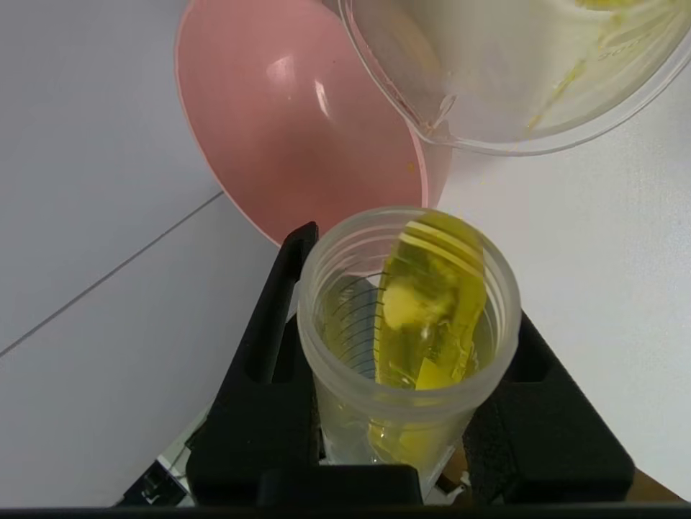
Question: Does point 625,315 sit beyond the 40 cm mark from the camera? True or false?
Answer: false

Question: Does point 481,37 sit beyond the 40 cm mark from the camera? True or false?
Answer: false

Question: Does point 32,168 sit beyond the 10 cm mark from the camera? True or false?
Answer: true

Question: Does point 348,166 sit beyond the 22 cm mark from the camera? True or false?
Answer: true

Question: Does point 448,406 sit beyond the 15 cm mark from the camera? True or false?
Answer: false

